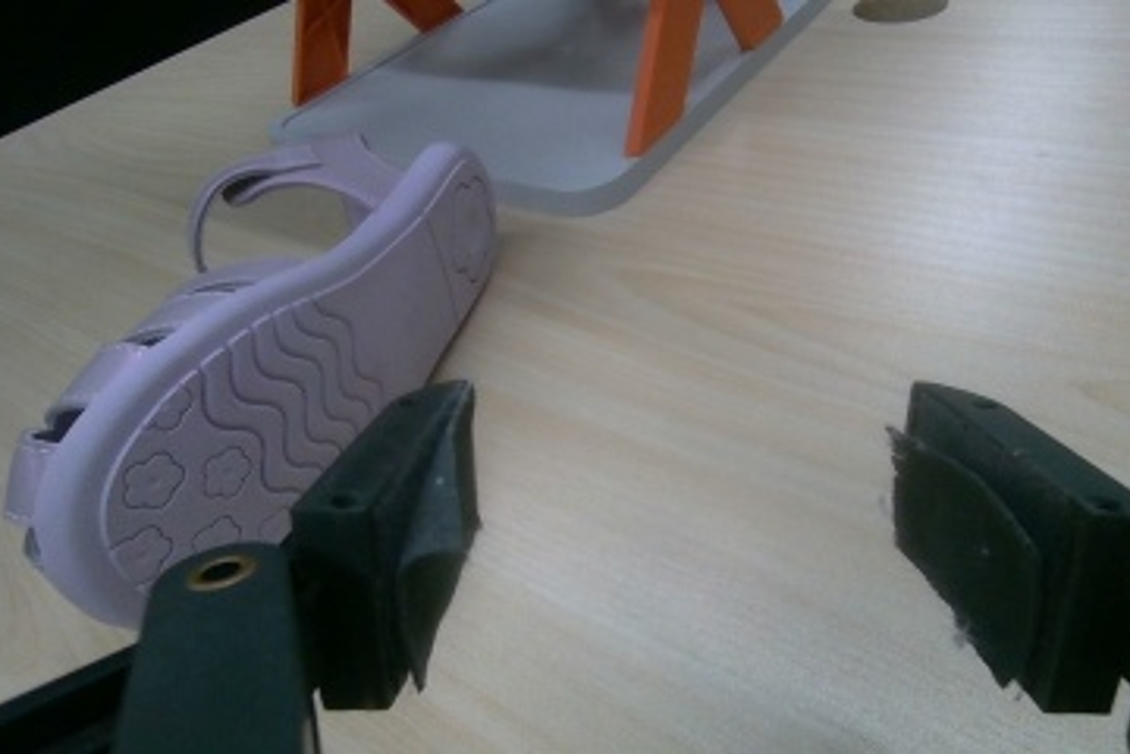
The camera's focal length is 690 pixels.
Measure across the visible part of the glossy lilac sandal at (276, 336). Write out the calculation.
Actual size ≈ 13.8 cm
Endpoints: (78, 605), (397, 173)
Size in pixels = sqrt((397 - 78)^2 + (605 - 173)^2) = 537 px
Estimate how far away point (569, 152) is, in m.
0.298
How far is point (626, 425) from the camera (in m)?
0.197
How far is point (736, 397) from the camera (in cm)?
19.8
